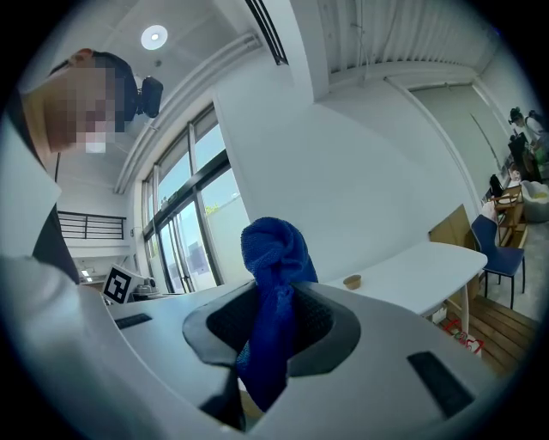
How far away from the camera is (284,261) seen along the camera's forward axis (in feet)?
0.32

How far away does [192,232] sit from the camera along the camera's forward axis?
6.478 ft

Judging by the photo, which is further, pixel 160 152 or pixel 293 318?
pixel 160 152

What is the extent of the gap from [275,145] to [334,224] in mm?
958

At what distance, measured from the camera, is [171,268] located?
213.4 cm

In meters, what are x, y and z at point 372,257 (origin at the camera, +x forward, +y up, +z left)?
(0.872, -0.318, -0.786)

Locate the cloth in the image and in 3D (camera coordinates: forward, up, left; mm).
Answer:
(275, 257), at (96, -30, -1)

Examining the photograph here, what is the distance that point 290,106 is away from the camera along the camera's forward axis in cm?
120.6

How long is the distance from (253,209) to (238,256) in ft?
2.46

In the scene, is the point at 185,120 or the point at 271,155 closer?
the point at 271,155

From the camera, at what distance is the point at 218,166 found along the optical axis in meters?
1.78

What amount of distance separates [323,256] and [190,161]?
2.68 metres

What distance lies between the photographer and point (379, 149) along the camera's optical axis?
894 mm

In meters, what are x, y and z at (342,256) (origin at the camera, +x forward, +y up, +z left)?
(0.958, -0.314, -0.551)

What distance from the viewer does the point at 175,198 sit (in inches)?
82.82

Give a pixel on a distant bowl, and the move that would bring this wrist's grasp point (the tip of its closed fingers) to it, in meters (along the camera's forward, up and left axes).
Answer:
(352, 281), offset (0.556, -0.327, -0.469)

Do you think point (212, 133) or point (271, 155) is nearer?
point (271, 155)

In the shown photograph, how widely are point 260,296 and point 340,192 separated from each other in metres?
1.10

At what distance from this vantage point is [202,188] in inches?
79.19
